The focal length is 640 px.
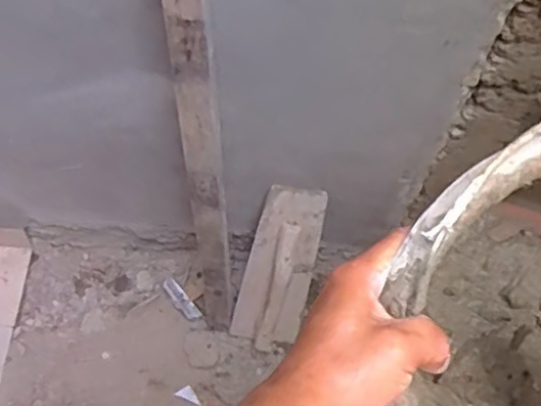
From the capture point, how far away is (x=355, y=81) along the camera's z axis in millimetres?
1006

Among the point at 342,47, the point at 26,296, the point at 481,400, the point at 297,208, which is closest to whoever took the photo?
the point at 481,400

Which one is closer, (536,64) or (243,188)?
(536,64)

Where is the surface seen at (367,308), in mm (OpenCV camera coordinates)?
(50, 55, 341)

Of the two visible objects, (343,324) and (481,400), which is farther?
(481,400)

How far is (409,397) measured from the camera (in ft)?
1.187

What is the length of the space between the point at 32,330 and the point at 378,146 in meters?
0.892

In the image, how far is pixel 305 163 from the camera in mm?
1173

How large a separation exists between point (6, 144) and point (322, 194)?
68.4cm

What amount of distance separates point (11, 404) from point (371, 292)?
1.236 metres

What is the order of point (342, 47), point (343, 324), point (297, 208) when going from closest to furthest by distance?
point (343, 324)
point (342, 47)
point (297, 208)

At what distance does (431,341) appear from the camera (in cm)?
33.6

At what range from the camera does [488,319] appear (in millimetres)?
516

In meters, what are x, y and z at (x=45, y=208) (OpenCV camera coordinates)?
(-0.547, 0.013, 1.513)

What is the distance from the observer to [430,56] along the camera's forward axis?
0.925 meters

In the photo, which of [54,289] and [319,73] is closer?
[319,73]

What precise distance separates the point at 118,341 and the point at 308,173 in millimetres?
615

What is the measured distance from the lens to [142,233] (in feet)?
4.865

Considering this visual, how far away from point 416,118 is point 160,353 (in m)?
0.778

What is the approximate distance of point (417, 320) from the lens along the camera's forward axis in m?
0.342

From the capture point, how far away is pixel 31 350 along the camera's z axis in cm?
141.2

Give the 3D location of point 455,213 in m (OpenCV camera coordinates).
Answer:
(0.093, 0.005, 0.340)

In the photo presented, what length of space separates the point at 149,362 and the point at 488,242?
105.1cm
